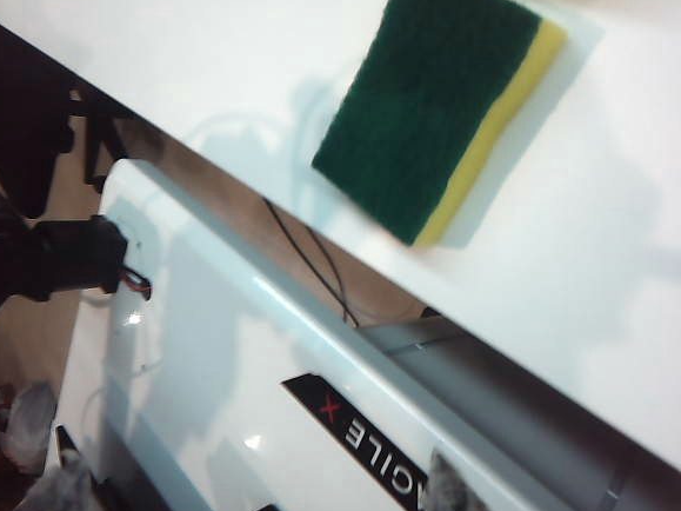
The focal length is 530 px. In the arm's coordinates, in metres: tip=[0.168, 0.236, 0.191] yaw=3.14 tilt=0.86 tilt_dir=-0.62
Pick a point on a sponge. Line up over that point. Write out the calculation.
Sponge: at (440, 101)
Going straight down, the gripper lands at: (582, 321)
Gap right in the image ≈ -0.051 m
Gap up in the image ≈ 0.088 m
Image right, in the arm's axes = (cos(yaw), sin(yaw)) = (cos(3.14), sin(3.14)) = (-1.000, 0.002)
Image up, in the arm's axes = (-sin(yaw), cos(yaw)) = (-0.002, -1.000)
Move = gap right × image right + gap up × image up = -0.051 × (-1.000, 0.002) + 0.088 × (-0.002, -1.000) = (0.051, -0.088) m
Target = tip + move = (0.168, 0.236) + (0.051, -0.088) = (0.219, 0.148) m
Distance to move = √(0.051² + (-0.088)²) = 0.102 m
Lined up before moving (within 0.02 m)? 0.102 ≥ 0.02, so no
